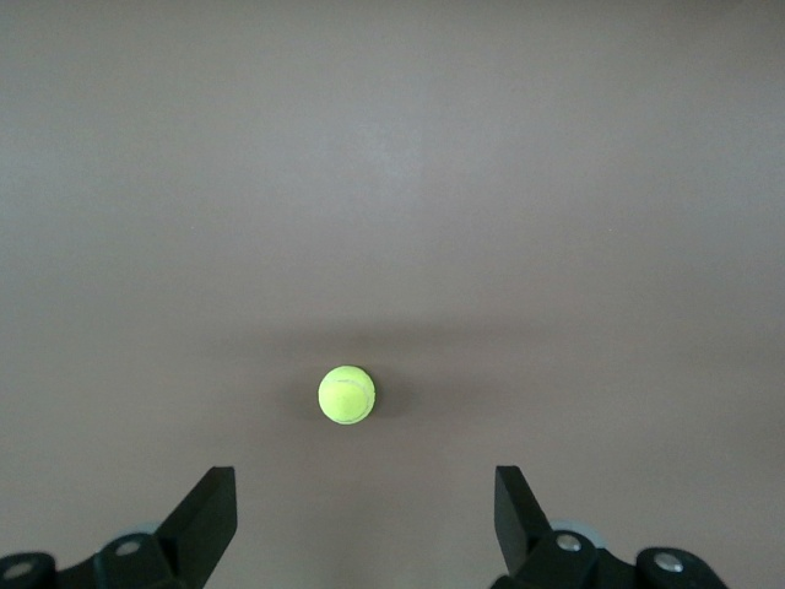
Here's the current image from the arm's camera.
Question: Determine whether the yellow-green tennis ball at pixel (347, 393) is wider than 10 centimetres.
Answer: no

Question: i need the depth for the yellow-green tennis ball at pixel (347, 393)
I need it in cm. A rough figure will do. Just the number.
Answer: 54

